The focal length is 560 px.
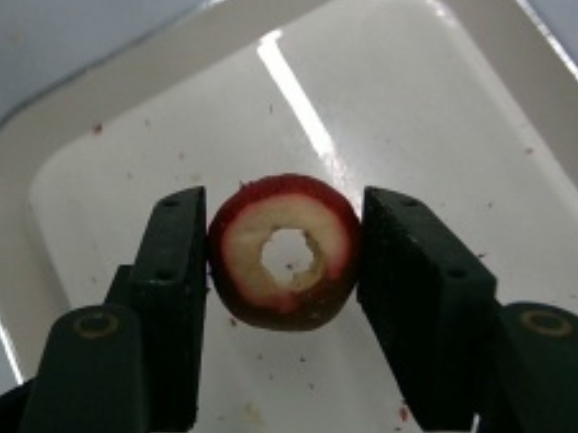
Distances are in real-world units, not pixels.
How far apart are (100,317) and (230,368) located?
7.8 centimetres

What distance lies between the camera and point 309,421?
0.14m

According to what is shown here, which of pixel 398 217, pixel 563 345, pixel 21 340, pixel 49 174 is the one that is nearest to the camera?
pixel 563 345

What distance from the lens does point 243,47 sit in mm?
157

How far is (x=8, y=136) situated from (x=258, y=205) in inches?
3.70

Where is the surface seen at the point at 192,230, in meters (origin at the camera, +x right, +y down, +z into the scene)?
(-0.015, 0.002, 0.083)

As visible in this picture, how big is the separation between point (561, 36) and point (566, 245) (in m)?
0.06

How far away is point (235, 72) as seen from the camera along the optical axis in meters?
0.16

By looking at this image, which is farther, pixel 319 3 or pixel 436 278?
pixel 319 3

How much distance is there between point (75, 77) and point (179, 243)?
0.275 feet

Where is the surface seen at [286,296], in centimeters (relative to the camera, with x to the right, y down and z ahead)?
(-0.1, 1.2, 8.3)

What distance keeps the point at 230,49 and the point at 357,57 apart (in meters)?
0.04

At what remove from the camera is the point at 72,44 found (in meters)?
0.16

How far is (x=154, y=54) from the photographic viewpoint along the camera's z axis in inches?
5.73

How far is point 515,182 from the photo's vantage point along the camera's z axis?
14.6 centimetres

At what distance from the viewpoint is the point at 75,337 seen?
63mm

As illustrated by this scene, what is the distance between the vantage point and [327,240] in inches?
3.27

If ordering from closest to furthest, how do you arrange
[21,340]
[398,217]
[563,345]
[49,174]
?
[563,345] < [398,217] < [21,340] < [49,174]

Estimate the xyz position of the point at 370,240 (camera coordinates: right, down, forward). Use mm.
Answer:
(13, 4, 96)

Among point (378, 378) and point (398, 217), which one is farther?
point (378, 378)

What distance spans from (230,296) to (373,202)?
1.15 inches

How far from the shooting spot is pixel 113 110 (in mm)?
154

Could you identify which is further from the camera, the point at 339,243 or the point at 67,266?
the point at 67,266
